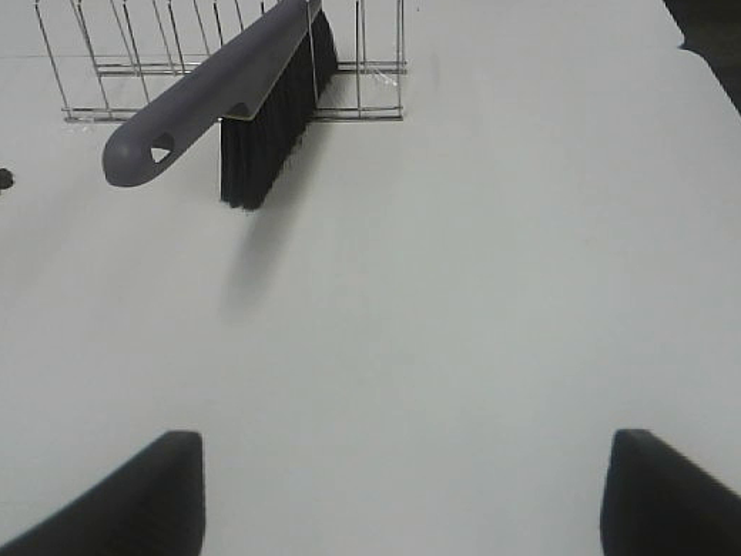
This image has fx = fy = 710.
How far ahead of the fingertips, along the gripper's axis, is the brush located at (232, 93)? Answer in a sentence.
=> That'd be 381 mm.
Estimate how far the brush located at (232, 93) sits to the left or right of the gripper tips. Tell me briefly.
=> Approximately 103 mm left.
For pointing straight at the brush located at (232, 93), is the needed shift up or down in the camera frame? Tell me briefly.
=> Up.
